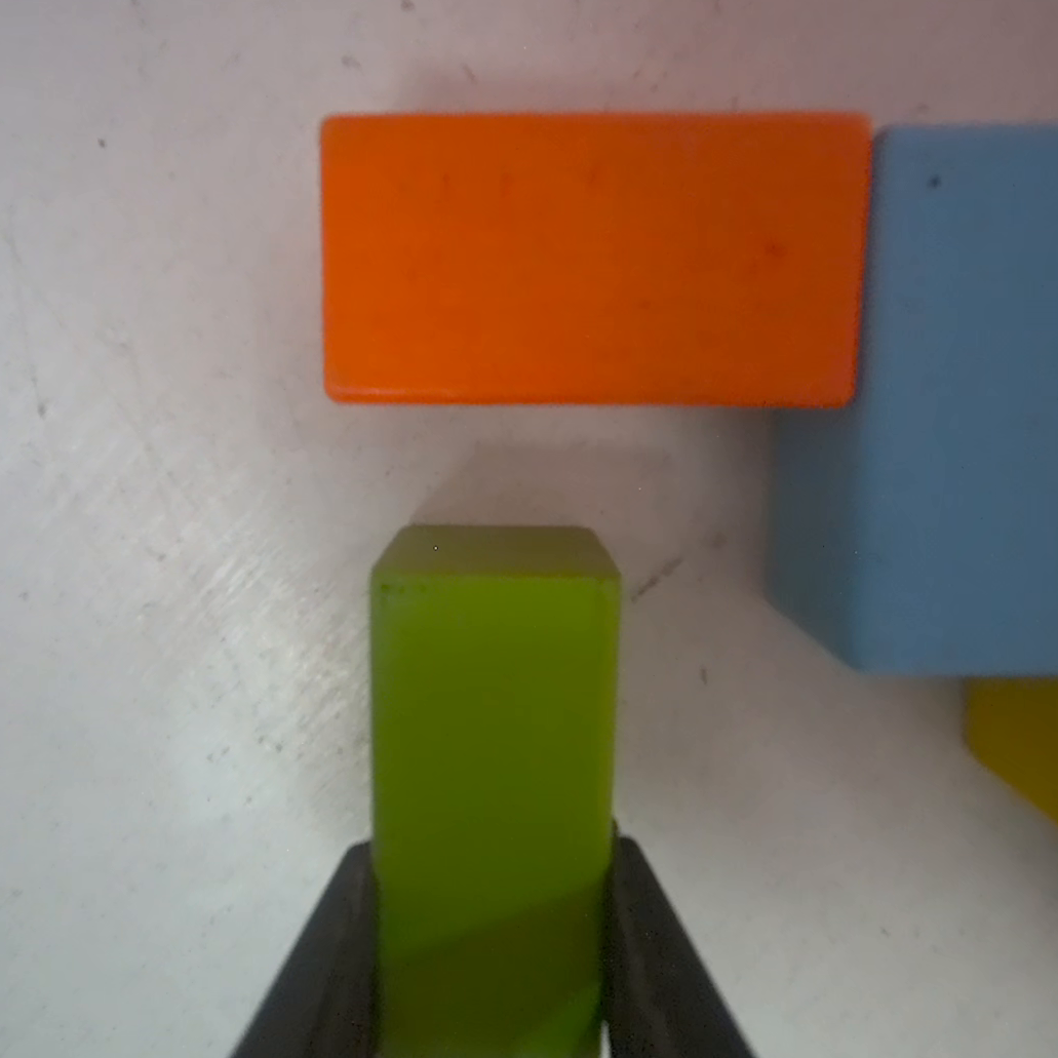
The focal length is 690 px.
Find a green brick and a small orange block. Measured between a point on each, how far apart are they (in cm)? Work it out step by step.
Green brick: at (494, 612), depth ≈ 7.9 cm
Small orange block: at (555, 258), depth ≈ 7.8 cm
Offset across the image ≈ 3.8 cm
Depth offset = 7.9 - 7.8 = 0.1 cm
Straight-line distance = √(offset across the image² + depth offset²) = √(3.8² + 0.1²) = 3.8 cm
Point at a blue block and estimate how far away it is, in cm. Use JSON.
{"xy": [938, 488], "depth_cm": 8.1}
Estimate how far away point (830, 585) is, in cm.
8.9
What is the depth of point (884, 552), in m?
0.082
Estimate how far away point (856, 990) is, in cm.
12.1
